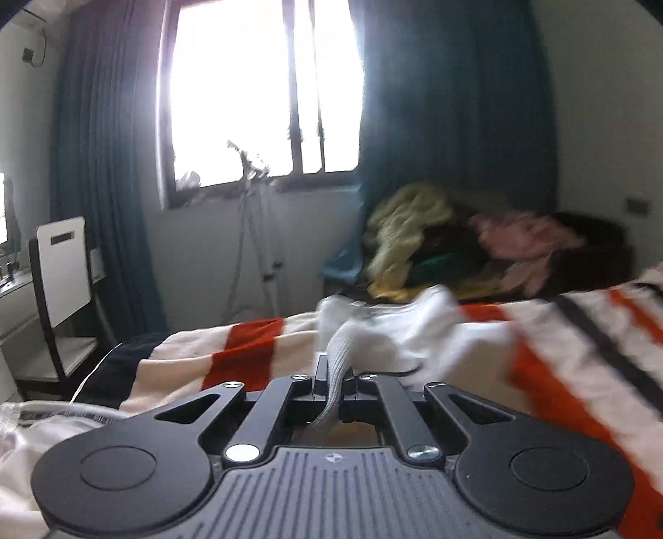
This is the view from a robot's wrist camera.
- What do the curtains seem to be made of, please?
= The curtains seem to be made of fabric.
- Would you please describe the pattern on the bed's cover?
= It has broad stripes in orange-red, cream or white, and a dark navy or black colour.
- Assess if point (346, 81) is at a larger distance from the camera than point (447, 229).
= Yes
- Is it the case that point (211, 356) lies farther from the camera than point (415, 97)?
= No
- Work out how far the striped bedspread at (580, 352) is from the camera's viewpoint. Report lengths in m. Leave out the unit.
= 0.38
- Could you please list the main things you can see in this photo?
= There is a bed with a white cloth on it, a window with blue curtains, a chair, a tripod-like stand, a pile of clothes or fabric, and a dark gripper in the foreground.
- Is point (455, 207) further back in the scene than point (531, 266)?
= Yes
